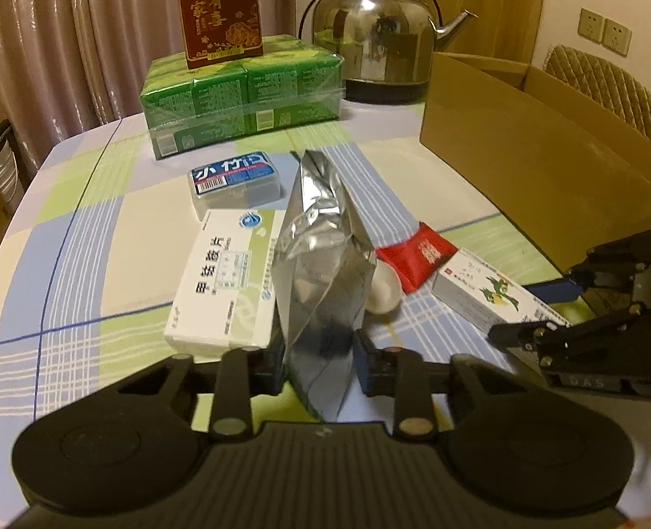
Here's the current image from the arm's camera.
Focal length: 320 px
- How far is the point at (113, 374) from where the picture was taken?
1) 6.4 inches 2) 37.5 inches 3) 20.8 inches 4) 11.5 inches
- 1
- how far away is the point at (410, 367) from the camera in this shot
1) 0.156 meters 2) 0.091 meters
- 2
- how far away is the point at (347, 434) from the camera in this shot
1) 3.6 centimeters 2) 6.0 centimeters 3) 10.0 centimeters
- 2
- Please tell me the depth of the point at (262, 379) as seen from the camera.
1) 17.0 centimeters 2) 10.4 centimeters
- 2
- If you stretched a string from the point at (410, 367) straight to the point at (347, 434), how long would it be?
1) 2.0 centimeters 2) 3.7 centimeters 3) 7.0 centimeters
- 2
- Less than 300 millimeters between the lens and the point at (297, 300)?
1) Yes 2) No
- 1
